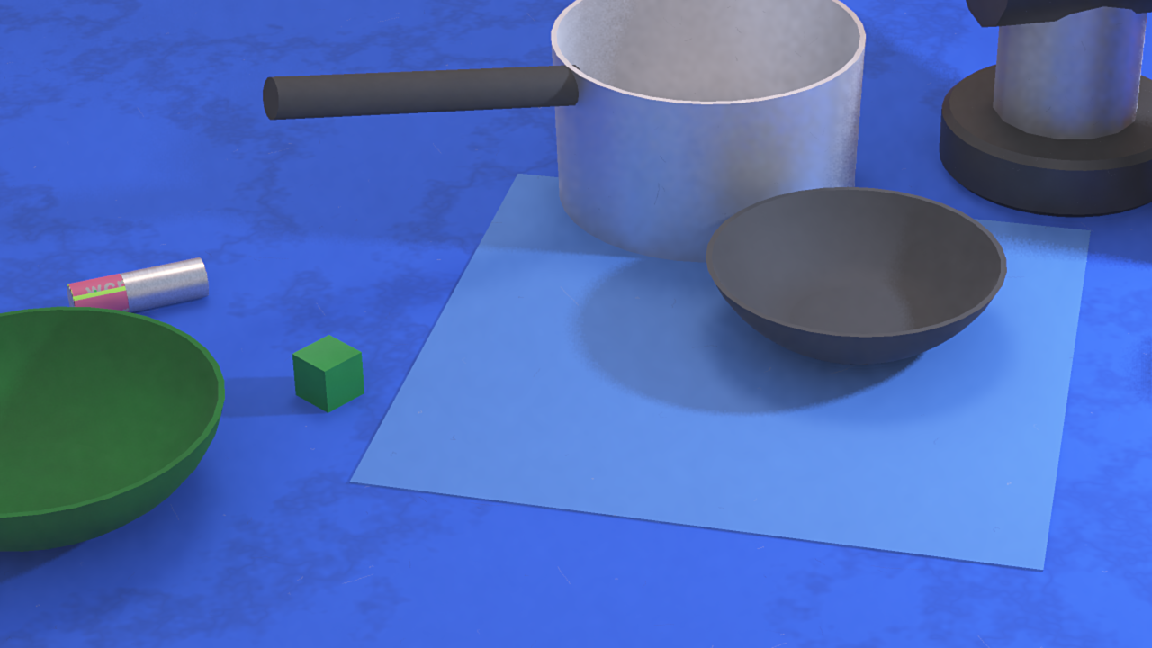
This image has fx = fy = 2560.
- How far is the battery @ <143, 287> from where the picture was taken? Use m. Roughly is fine. Format: JSON
- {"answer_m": 1.3}
- How far back from the lens is the bowl @ <856, 272>? Use m. Roughly is fine. Format: JSON
- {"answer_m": 1.3}
- How far is the cube @ <328, 373> away from the pot @ <645, 144>? Use m. Roughly is fine. Format: JSON
- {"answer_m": 0.2}
- What's the length of the vector from the bowl @ <856, 272> to the battery @ <143, 287>? Use m. Roughly is fine. Format: JSON
- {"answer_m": 0.4}
- In the actual world, the spot at pixel <1009, 436> is how far from the spot at pixel <455, 58>? Use m. Roughly is fine. Format: JSON
- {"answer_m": 0.5}
